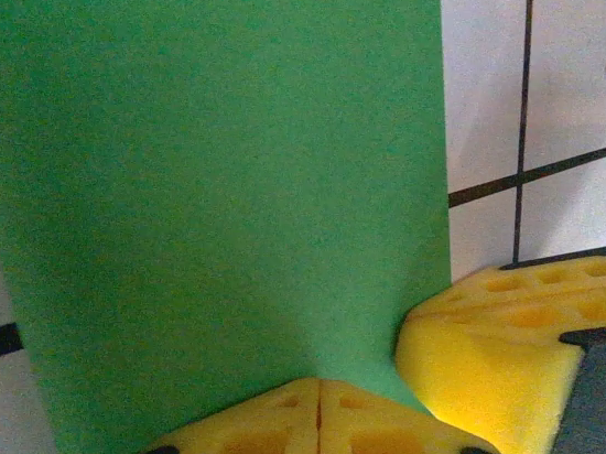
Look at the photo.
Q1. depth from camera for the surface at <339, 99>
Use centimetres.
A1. Estimated at 8.5 centimetres.

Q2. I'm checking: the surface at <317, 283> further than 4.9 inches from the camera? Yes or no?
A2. no

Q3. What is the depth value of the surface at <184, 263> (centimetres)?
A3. The depth is 7.0 centimetres.

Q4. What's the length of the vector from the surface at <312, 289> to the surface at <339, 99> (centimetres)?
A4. They're about 3.8 centimetres apart.

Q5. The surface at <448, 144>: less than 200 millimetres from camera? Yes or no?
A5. yes

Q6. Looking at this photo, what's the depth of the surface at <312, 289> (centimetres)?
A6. 8.8 centimetres or so.

